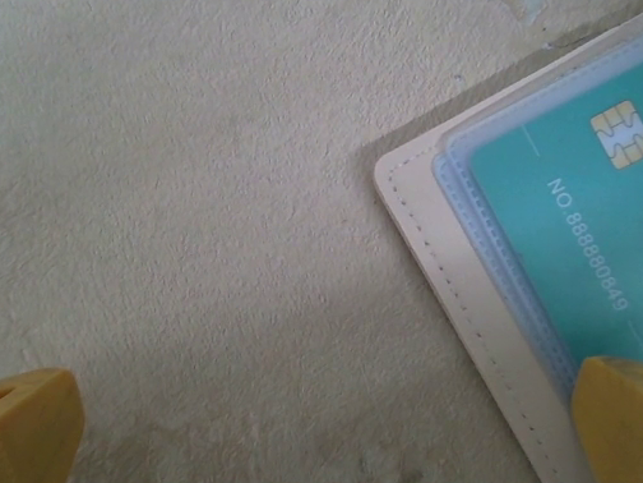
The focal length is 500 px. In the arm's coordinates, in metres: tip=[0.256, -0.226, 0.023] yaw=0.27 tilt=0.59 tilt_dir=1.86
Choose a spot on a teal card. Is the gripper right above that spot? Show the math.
Teal card: pixel (607, 189)
Where the gripper would land: (322, 375)
Error right in the image ≈ 0.057 m
Error up in the image ≈ 0.037 m
Image right, in the arm's axes = (cos(yaw), sin(yaw)) = (cos(0.27), sin(0.27)) = (0.964, 0.267)
Image up, in the arm's axes = (-sin(yaw), cos(yaw)) = (-0.267, 0.964)
Move = error right × image right + error up × image up = 0.057 × (0.964, 0.267) + 0.037 × (-0.267, 0.964) = (0.045, 0.051) m
New position = tip + move = (0.256, -0.226) + (0.045, 0.051) = (0.301, -0.175) m
Distance to move = √(0.045² + 0.051²) = 0.068 m
Lined up (within 0.02 m)? 0.068 ≥ 0.02, so no
